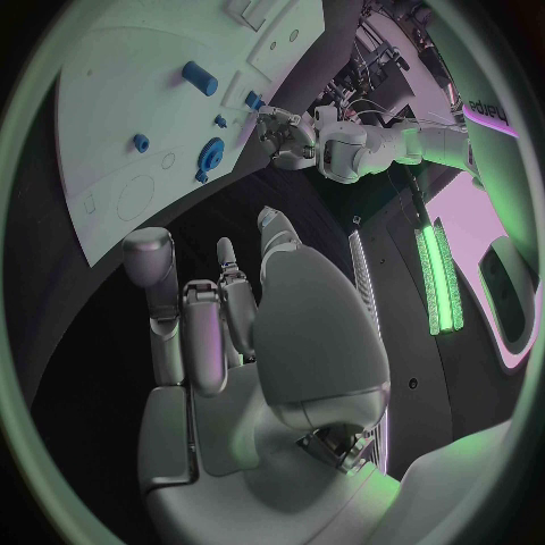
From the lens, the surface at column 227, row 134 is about 0.26 m away.
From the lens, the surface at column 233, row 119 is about 0.23 m away.
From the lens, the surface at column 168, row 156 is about 0.17 m away.
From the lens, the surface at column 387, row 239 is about 1.65 m away.
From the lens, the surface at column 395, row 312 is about 1.11 m away.
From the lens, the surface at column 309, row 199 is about 2.06 m away.
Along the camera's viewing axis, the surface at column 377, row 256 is 1.67 m out.
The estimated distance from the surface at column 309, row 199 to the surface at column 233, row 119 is 2.04 m.
